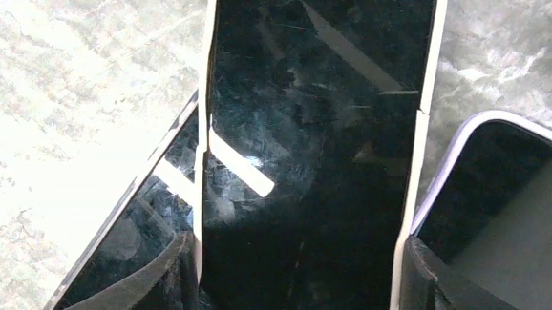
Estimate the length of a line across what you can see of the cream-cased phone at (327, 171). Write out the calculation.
True span ≈ 6.7 cm
Edge pixels: (207, 160), (409, 180)
Span in the image = √((409 - 207)² + (180 - 160)²) = 203 px
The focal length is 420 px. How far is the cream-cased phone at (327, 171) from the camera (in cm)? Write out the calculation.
Depth = focal length × true span / span in the image = 420 × 6.7 / 203 = 13.9 cm
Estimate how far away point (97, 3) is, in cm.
15.8
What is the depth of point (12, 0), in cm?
15.9
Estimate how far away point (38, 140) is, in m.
0.17
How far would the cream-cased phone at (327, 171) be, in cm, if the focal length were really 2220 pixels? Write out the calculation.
Depth = focal length × true span / span in the image = 2220 × 6.7 / 203 = 73.3 cm
